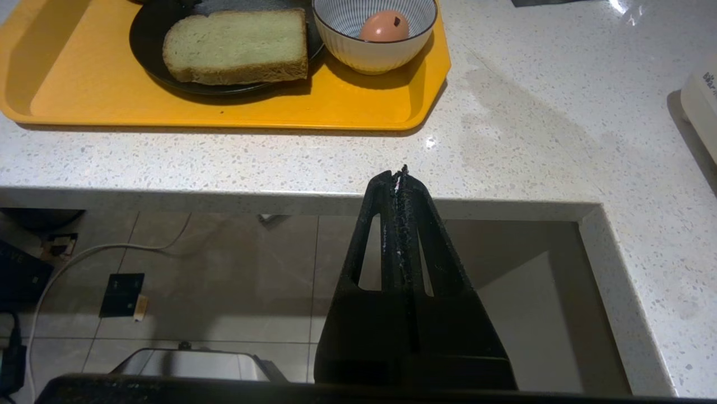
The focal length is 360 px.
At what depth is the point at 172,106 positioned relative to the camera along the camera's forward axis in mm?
342

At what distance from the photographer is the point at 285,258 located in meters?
1.16

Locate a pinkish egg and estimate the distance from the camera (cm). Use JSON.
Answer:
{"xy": [385, 27], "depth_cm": 34.2}

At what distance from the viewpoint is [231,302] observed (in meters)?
1.08

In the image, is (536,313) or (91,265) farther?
(91,265)

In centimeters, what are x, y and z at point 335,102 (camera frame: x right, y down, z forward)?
(-2.5, -9.6, 35.5)

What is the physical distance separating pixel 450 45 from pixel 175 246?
1.07m

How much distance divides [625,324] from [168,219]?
1.25m

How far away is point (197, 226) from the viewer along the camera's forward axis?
47.09 inches

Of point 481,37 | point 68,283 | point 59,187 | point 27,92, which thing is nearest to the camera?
point 59,187

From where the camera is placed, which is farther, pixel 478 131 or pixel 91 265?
pixel 91 265

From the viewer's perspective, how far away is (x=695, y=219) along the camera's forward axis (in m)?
0.31

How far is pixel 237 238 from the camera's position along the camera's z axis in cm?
118.4

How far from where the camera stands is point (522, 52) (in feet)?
1.35

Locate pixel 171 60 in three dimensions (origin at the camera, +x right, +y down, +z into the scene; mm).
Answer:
(-175, -130, 332)

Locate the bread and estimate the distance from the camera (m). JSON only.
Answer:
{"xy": [238, 44], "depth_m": 0.342}

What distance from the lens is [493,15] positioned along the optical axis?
442 mm

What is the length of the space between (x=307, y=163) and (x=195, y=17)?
20.1cm

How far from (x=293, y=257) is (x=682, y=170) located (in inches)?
39.15
